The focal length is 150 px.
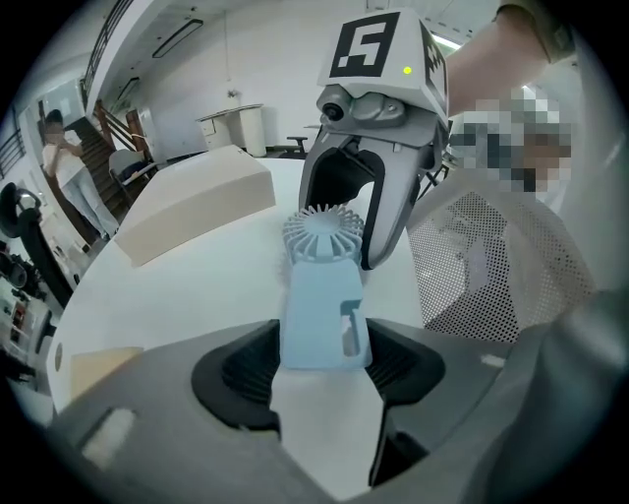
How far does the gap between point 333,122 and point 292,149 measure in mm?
1319

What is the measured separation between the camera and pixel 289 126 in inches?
72.09

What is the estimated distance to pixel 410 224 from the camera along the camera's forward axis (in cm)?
23.2

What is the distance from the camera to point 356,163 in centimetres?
14.2

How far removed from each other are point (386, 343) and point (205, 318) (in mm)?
149

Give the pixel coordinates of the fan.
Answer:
[324,295]

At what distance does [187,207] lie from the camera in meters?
0.146

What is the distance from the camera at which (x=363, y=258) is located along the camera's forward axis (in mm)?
110

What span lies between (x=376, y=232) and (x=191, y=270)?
0.198 metres

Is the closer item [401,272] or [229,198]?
[401,272]

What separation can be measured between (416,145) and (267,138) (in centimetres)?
270.2

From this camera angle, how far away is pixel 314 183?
0.146 m

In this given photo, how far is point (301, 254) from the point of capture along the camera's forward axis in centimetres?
10.7

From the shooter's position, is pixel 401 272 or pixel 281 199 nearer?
pixel 401 272

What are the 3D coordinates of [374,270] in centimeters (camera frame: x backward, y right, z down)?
(-15.5, 6.3, 2.6)

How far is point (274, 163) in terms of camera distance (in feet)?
1.224

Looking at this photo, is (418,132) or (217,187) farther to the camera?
(217,187)

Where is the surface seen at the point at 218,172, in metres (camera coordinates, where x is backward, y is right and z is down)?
(-0.192, -0.154, -0.115)
